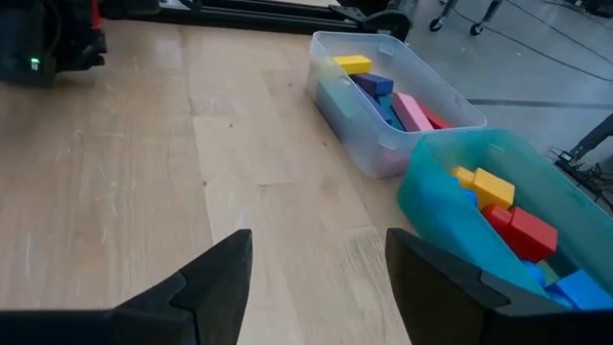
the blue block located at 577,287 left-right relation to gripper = Right
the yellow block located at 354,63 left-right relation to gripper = Right
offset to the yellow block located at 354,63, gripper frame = 70 mm to the right, 52 mm up, 332 mm forward
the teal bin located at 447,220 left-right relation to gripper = Right
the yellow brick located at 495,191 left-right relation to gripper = Right
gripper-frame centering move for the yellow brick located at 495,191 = 184 mm to the right, 59 mm down
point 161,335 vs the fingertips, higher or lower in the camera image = Lower
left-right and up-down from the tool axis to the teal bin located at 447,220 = 117 mm to the right, 64 mm down
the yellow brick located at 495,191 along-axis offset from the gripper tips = 193 mm
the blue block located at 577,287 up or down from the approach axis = Down
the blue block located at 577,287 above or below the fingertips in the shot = Below
